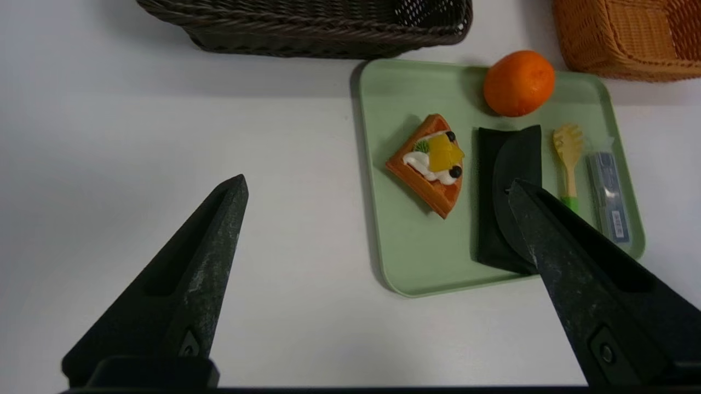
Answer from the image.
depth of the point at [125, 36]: 34.2 cm
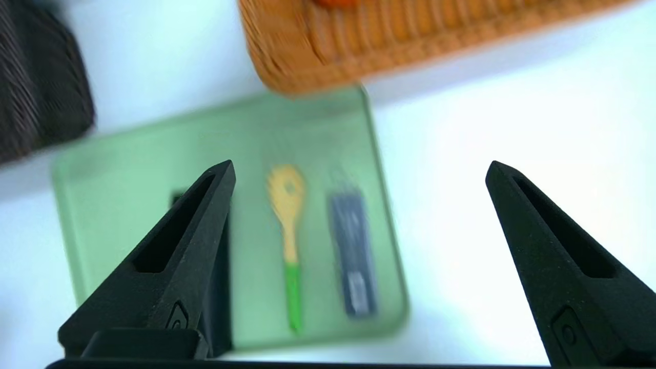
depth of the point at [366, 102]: 33.5 cm
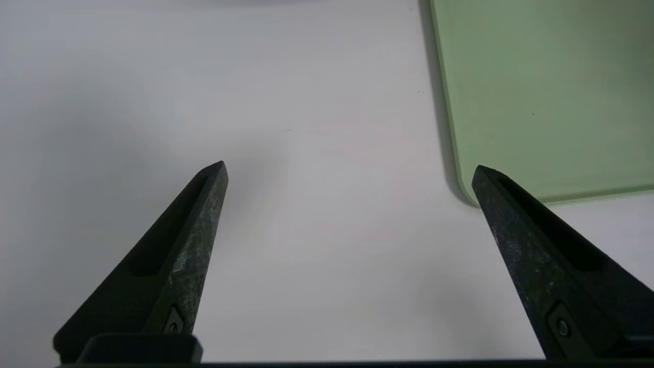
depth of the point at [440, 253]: 28.9 cm
